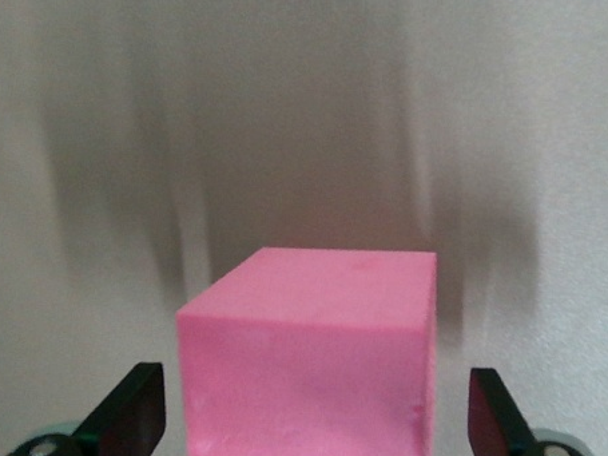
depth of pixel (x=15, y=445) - 0.231 m
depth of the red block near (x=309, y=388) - 0.115 m
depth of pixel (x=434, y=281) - 0.157 m
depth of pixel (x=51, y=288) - 0.207 m
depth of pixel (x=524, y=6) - 0.139 m
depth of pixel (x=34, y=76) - 0.188 m
